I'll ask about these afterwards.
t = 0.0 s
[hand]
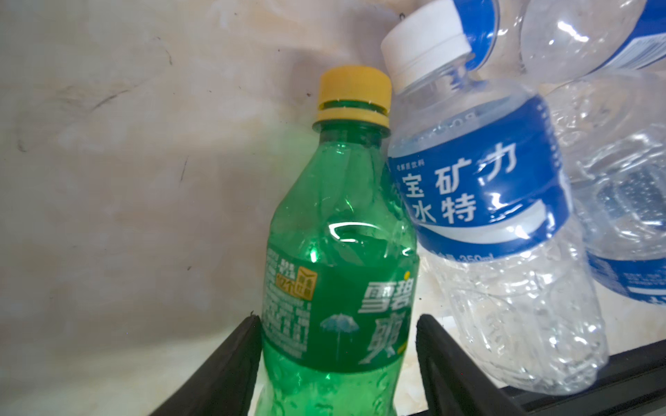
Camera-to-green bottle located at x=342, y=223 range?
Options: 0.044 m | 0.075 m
0.075 m
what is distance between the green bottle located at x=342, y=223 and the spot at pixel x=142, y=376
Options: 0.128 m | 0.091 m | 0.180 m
0.128 m
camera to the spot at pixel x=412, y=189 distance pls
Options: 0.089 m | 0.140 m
0.089 m
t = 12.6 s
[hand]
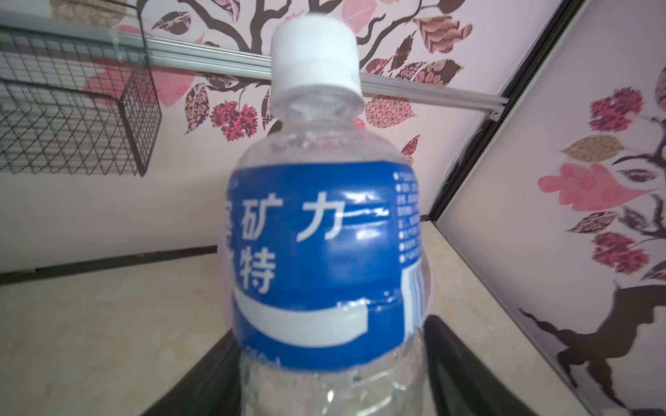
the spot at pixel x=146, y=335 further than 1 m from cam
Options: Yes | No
No
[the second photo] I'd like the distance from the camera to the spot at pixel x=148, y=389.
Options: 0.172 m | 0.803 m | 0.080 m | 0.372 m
0.372 m
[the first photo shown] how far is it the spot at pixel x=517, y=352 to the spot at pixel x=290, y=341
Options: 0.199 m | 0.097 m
0.097 m
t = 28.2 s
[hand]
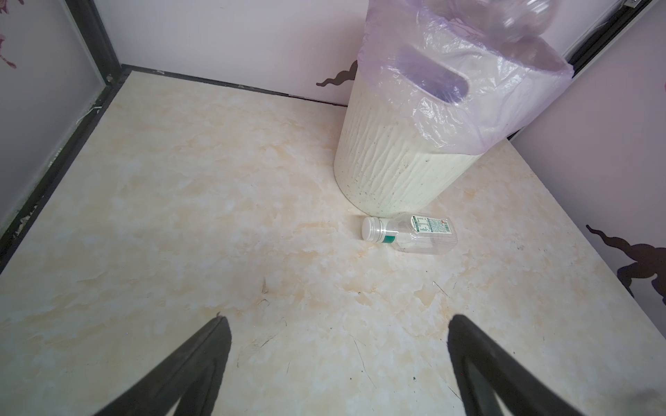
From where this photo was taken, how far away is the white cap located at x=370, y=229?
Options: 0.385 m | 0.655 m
0.385 m
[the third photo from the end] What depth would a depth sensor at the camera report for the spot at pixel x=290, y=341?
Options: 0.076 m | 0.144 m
0.076 m
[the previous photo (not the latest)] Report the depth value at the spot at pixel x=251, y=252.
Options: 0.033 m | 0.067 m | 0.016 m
0.067 m
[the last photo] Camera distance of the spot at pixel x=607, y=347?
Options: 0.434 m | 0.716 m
0.434 m
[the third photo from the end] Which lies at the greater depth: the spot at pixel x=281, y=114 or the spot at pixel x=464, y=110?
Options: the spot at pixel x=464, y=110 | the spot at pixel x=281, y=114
the spot at pixel x=281, y=114
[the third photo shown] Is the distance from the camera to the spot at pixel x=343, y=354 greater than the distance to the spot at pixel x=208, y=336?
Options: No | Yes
Yes
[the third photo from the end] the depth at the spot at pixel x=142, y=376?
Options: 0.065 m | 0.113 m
0.113 m
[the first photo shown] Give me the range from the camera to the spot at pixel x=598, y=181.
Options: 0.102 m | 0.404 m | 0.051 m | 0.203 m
0.102 m
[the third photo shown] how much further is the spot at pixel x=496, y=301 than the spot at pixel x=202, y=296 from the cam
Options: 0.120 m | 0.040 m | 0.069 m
0.120 m
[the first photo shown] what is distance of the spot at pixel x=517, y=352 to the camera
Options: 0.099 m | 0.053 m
0.099 m
